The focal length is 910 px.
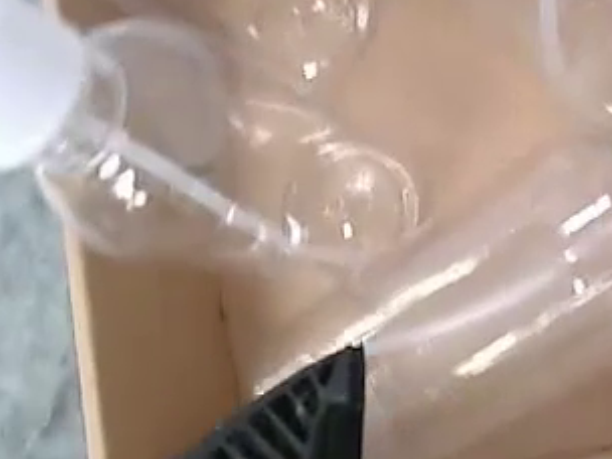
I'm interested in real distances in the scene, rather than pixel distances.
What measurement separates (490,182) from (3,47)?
0.421ft

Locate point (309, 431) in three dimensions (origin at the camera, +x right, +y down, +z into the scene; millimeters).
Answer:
(0, 25, 115)

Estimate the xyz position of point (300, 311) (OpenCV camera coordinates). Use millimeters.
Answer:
(-1, 22, 245)

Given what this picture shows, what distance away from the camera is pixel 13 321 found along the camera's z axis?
29.4cm

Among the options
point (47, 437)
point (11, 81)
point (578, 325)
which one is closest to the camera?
point (11, 81)

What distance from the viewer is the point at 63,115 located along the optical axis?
0.464 ft

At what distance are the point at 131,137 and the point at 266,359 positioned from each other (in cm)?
10.5

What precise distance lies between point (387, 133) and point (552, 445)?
3.65 inches

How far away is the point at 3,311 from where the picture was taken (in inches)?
11.68

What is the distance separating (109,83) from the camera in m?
0.15

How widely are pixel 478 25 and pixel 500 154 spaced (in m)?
0.04

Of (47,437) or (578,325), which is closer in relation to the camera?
(578,325)

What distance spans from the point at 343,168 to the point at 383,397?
2.47 inches

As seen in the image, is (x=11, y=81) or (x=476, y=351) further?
(x=476, y=351)

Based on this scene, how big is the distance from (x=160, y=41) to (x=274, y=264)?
0.09 m

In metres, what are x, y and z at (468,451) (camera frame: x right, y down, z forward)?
(0.039, 0.054, 0.218)

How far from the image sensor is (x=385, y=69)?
0.25m

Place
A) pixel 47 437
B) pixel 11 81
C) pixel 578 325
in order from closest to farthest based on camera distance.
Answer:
1. pixel 11 81
2. pixel 578 325
3. pixel 47 437

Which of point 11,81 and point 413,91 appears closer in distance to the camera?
point 11,81

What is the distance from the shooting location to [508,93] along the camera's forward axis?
0.752 feet

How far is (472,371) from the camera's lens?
0.21 metres

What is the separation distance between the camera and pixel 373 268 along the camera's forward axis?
235 millimetres

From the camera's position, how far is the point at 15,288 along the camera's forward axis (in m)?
0.30
